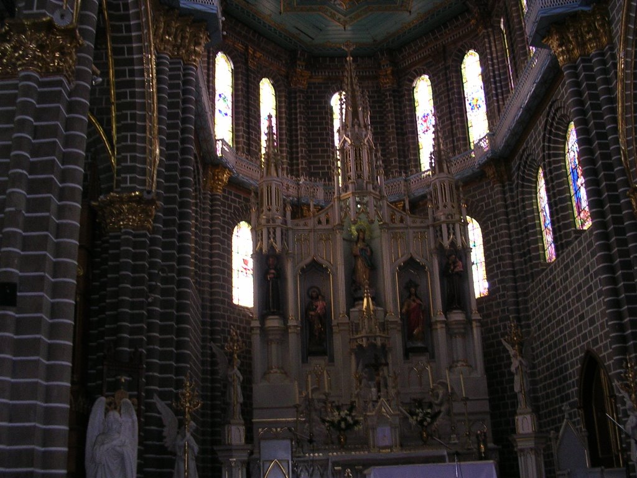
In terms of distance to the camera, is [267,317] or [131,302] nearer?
[131,302]

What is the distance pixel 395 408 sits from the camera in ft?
67.8

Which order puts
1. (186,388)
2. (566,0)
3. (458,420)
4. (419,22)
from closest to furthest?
(186,388)
(566,0)
(458,420)
(419,22)

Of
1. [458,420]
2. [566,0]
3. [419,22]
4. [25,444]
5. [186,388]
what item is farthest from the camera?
[419,22]

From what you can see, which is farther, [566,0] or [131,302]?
[566,0]

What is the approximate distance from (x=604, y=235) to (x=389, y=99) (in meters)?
15.5

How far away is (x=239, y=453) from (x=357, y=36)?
19255mm

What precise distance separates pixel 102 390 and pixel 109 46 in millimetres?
7574

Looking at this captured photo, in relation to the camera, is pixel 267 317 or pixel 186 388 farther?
pixel 267 317

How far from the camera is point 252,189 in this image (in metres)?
25.1

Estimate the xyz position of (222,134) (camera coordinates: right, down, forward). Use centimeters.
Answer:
(-351, -381, 2809)

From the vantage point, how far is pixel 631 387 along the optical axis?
50.7 ft

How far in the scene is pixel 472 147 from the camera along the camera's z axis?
28.0 m

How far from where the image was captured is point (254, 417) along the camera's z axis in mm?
22391

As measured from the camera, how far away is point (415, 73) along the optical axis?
105ft

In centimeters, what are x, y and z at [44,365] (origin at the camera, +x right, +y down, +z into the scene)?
(-368, 170, 1034)

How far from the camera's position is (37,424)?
1000 cm

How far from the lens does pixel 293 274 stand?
24609mm

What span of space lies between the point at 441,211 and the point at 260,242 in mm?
6013

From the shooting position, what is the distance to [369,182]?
2592 cm

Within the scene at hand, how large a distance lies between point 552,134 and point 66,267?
53.5 feet

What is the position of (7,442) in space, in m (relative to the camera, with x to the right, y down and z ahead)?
(-3.97, 2.59, 9.80)

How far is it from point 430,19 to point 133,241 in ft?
61.8
